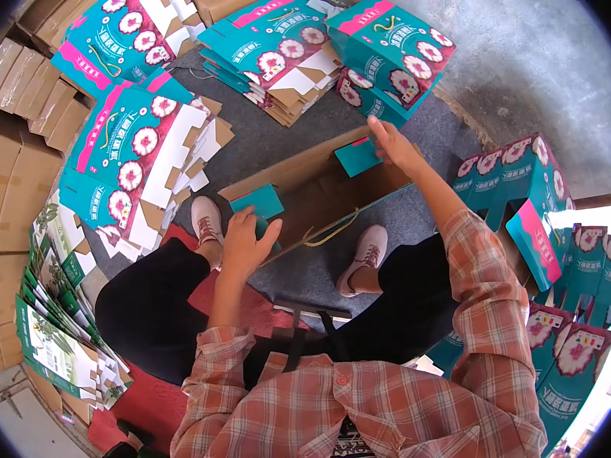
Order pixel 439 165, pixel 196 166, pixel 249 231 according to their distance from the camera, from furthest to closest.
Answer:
1. pixel 439 165
2. pixel 196 166
3. pixel 249 231

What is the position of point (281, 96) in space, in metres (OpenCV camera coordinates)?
(-0.074, -0.426, 0.667)

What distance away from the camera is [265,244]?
1.218ft

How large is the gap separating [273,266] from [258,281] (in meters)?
0.069

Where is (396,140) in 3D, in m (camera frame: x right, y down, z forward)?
(0.154, -0.149, 0.354)

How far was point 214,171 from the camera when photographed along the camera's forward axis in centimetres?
73.3

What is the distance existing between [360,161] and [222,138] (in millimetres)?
469

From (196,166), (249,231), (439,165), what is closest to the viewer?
(249,231)

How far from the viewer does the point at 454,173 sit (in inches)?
31.99

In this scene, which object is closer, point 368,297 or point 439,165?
point 368,297

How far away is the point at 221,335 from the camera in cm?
30.7

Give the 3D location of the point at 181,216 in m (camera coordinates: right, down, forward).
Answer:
(-0.417, -0.040, 0.716)

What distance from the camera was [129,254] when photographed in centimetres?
62.8

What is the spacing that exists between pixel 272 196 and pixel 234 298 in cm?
22.9

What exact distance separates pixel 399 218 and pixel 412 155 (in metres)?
0.458

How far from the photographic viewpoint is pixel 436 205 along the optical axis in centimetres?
30.4

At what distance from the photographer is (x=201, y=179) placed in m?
0.686

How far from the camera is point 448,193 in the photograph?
30.0 cm

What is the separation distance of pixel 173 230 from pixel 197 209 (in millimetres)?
129

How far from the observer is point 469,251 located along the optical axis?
252mm

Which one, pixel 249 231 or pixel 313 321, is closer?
pixel 249 231

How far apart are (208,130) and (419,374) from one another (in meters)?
0.801
